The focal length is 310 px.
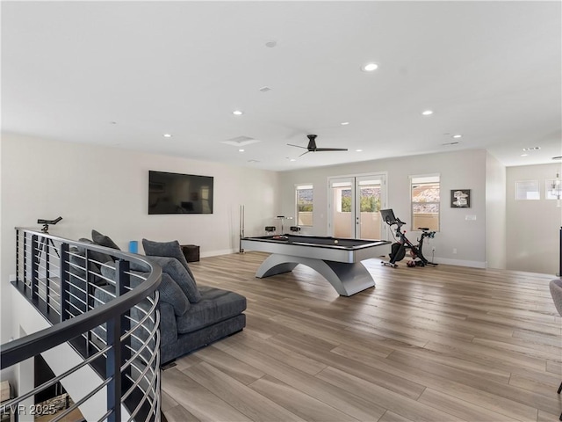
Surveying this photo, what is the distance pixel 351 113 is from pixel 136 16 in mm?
3041

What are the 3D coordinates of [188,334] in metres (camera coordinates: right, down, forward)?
(-0.87, 1.16, 2.86)

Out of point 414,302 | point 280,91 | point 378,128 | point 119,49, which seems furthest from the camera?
point 378,128

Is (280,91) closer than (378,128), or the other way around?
(280,91)

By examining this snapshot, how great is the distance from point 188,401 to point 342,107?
373cm

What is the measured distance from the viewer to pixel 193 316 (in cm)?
288

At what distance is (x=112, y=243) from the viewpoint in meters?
4.30

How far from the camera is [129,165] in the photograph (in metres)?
7.11

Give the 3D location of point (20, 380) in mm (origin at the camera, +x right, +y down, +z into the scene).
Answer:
(-3471, 2253, 4074)

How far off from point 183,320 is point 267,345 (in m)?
0.87

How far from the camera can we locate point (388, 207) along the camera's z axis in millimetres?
8484

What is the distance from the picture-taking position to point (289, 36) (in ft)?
8.13

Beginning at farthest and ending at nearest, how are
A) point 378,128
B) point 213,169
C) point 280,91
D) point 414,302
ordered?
point 213,169 → point 378,128 → point 414,302 → point 280,91

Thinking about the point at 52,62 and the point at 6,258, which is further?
the point at 6,258

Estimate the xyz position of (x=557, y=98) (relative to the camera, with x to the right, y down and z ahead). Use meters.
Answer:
(3.45, -1.40, 3.82)

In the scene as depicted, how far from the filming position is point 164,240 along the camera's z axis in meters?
7.82

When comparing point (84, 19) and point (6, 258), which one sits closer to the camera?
point (84, 19)

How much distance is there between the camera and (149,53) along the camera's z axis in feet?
8.98

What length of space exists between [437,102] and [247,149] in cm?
405

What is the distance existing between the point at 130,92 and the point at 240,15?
81.9 inches

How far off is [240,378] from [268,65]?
2.82 m

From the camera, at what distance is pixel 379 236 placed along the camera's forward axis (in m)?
8.74

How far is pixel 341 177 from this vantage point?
949cm
